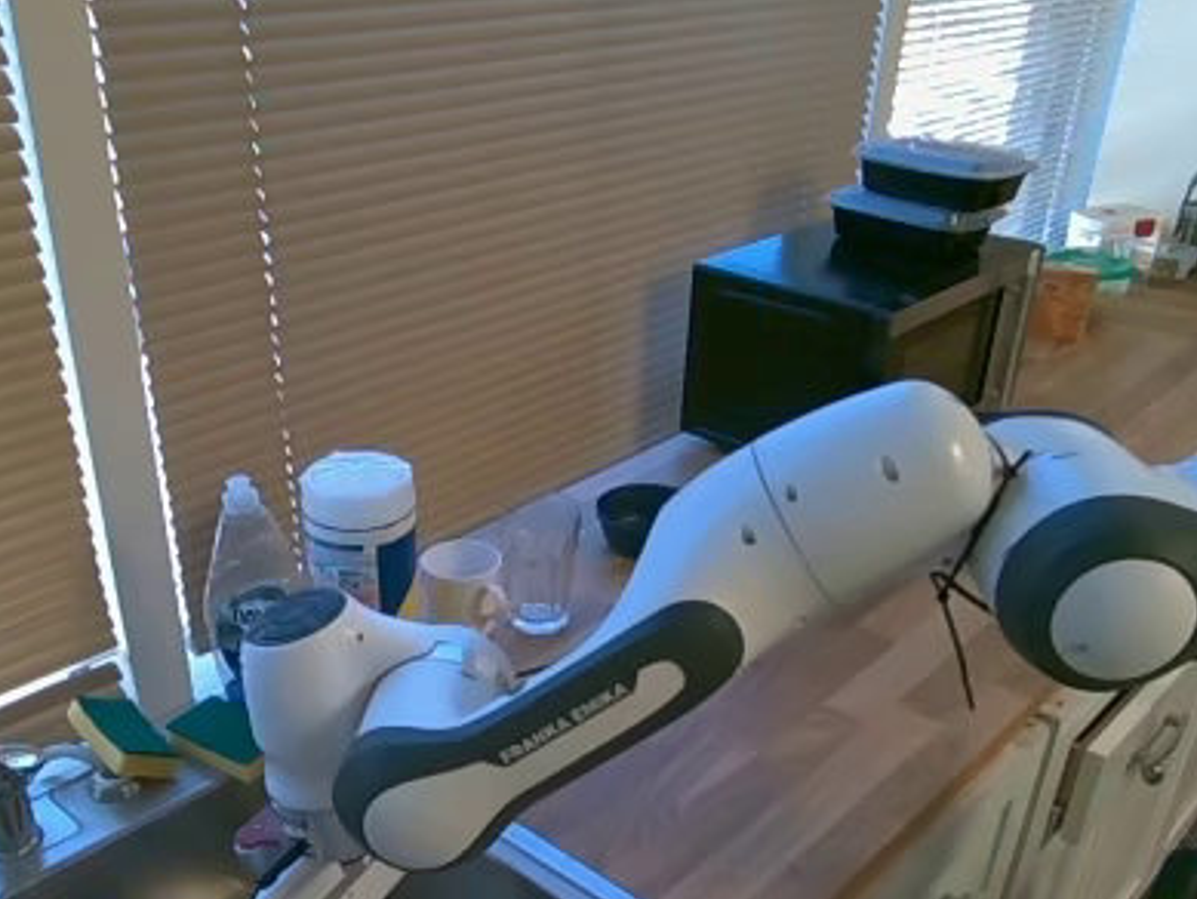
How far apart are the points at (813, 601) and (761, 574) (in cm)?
4.0
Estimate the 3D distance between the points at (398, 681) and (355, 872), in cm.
18.3
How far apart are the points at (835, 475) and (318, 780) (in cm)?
38.1
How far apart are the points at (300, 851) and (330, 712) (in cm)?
11.6
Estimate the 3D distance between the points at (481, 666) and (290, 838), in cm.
18.8
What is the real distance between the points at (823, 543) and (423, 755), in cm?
25.2
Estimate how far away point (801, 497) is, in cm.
67.5
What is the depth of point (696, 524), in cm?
69.7
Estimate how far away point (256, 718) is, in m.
0.807
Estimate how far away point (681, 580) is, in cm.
68.4
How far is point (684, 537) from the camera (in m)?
0.697
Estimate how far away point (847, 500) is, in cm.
66.7
